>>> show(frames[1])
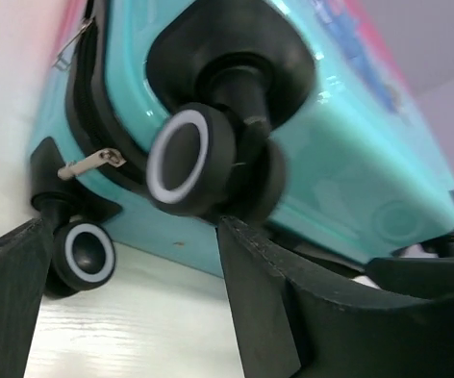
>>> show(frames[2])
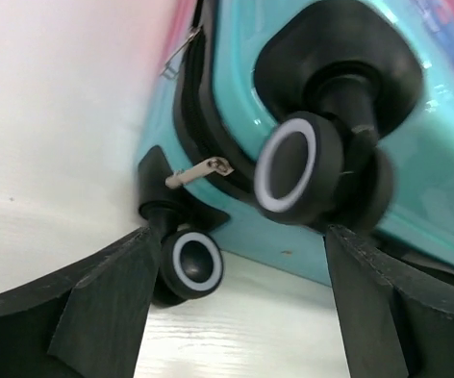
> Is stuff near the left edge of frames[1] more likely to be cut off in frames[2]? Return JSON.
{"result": "no"}
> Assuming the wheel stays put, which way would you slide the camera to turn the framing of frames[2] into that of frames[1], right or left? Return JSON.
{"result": "right"}
